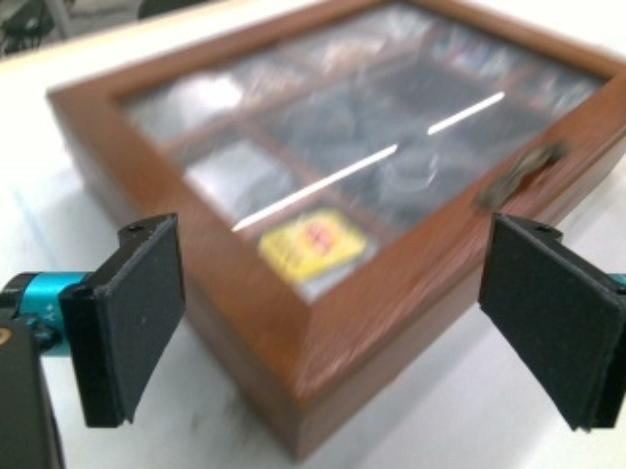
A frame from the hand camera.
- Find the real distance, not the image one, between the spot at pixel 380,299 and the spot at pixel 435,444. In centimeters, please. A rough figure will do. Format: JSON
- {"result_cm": 7}
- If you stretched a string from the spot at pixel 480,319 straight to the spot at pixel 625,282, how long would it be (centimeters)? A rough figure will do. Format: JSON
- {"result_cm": 13}
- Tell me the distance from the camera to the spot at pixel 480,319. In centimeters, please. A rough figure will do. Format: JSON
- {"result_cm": 20}
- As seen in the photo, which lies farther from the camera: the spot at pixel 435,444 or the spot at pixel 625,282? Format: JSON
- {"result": "spot at pixel 435,444"}
